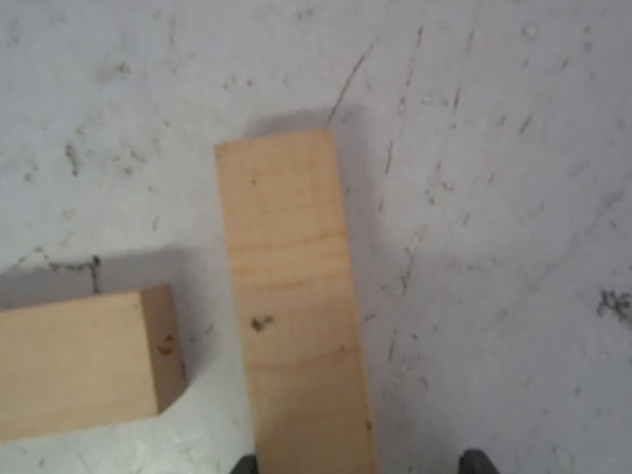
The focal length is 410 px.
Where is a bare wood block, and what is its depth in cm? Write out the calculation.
Pixel: (279, 174)
Opposite edges: (240, 337), (359, 320)
Size in the image = sqrt((359 - 240)^2 + (337 - 320)^2) = 120 px
Real size ≈ 2.5 cm
Distance = focal length * real size / size in the image = 410 * 2.5 / 120 = 8.5 cm
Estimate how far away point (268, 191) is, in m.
0.09
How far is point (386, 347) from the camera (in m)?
0.10
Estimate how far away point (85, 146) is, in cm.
9.7
